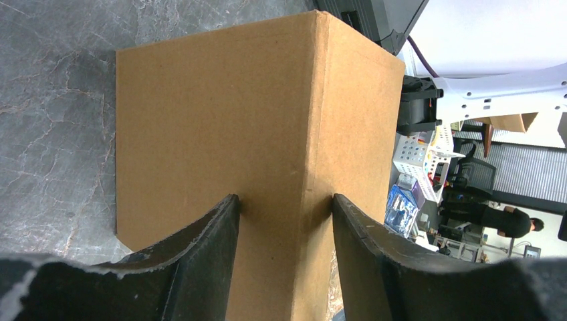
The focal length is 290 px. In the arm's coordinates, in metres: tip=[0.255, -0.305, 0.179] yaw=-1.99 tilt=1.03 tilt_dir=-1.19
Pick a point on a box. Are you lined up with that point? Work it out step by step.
Box: at (259, 103)
Where the gripper would land if it went straight down: (140, 156)
Gap right in the image: about -0.014 m (measured parallel to the ground, though from here the point appears right of the landing spot)
Gap up in the image: about 0.048 m
Image right, in the arm's axes = (cos(yaw), sin(yaw)) = (cos(-1.99), sin(-1.99)) = (-0.407, -0.913)
Image up, in the arm's axes = (-sin(yaw), cos(yaw)) = (0.913, -0.407)
Move = gap right * image right + gap up * image up = -0.014 * (-0.407, -0.913) + 0.048 * (0.913, -0.407) = (0.050, -0.007) m
Target = tip + move = (0.255, -0.305) + (0.050, -0.007) = (0.305, -0.312) m
Length of the move = sqrt(0.050^2 + (-0.007)^2) = 0.050 m
Lined up (within 0.02 m)? 0.050 >= 0.02, so no
